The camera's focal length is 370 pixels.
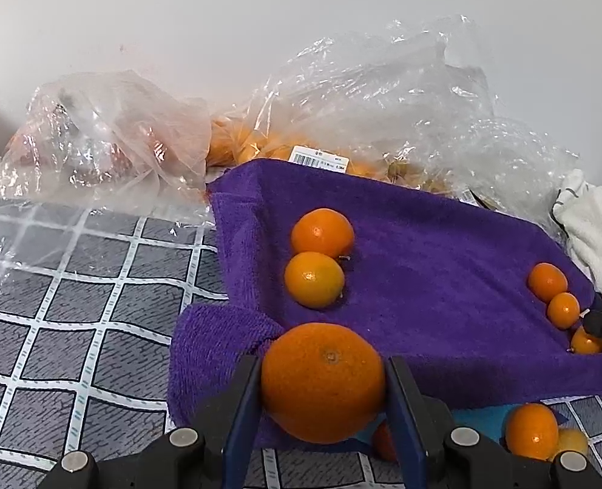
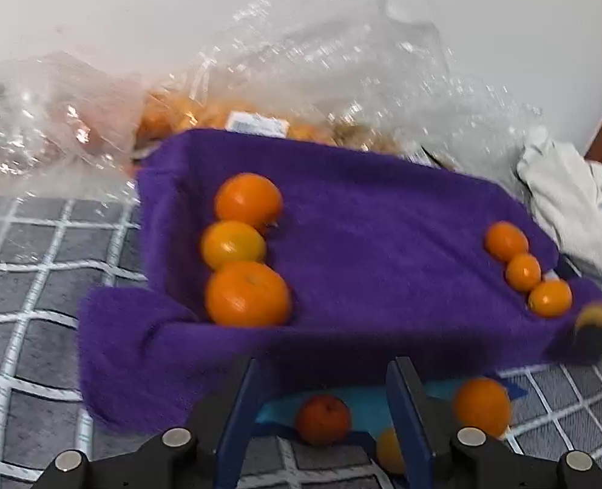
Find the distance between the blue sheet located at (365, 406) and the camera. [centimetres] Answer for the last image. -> 16.6 cm
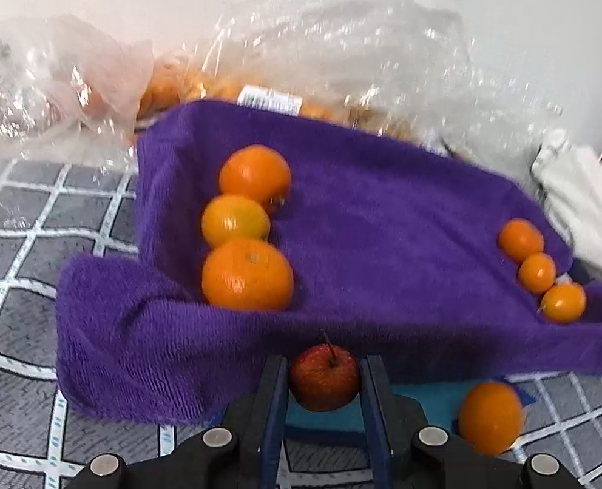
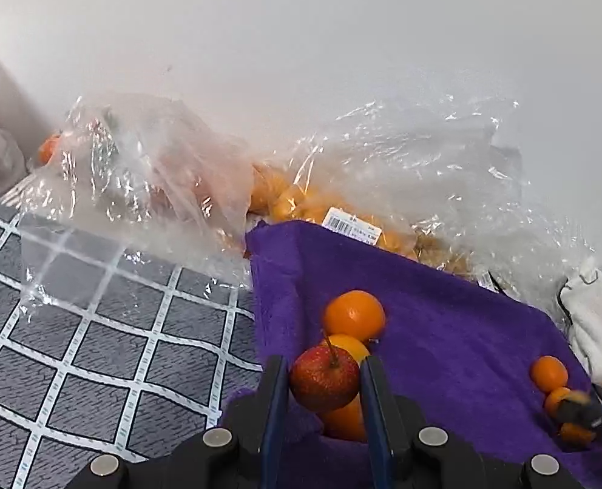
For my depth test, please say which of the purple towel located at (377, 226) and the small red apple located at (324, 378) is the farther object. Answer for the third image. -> the purple towel
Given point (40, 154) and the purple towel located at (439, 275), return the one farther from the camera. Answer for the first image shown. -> the purple towel located at (439, 275)
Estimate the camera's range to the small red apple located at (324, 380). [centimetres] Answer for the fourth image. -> 10.7 cm
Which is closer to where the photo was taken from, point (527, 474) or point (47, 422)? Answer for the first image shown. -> point (527, 474)
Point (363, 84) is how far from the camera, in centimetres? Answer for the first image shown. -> 39.9 cm
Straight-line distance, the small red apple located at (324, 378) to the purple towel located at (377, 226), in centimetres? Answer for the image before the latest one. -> 16.8 cm
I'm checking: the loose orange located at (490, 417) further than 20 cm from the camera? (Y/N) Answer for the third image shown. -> N
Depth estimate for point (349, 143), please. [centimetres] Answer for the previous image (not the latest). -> 30.5 cm
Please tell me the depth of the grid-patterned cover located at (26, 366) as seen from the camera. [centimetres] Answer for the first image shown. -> 13.9 cm
